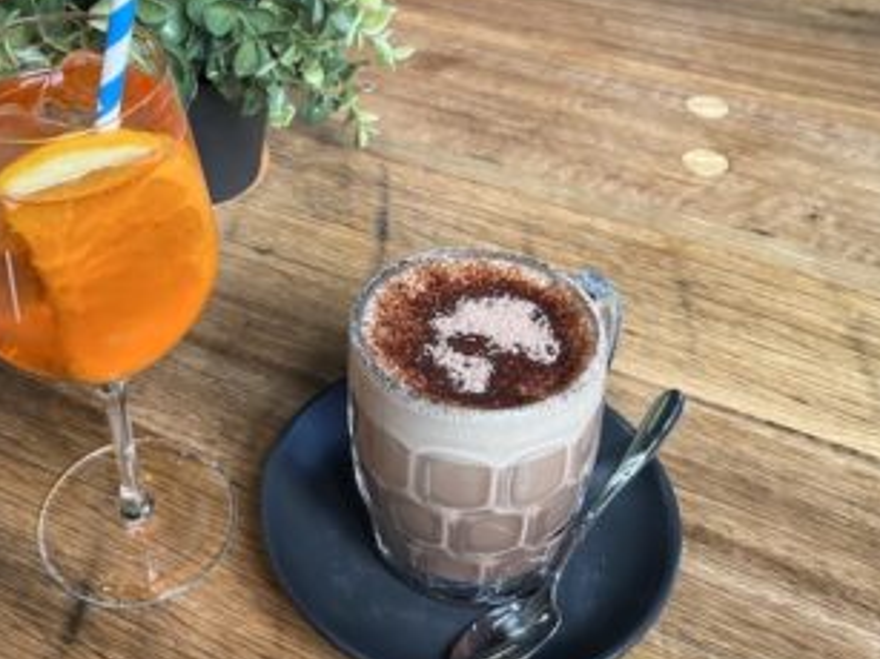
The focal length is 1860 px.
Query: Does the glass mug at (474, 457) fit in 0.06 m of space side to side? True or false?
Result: False.
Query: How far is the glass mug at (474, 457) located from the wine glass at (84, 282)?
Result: 0.140 m.
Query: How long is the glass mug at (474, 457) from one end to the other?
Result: 0.116 m.
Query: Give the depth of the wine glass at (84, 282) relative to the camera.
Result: 0.614 m.
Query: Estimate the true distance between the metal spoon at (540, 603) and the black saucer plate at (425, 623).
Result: 0.040 m.
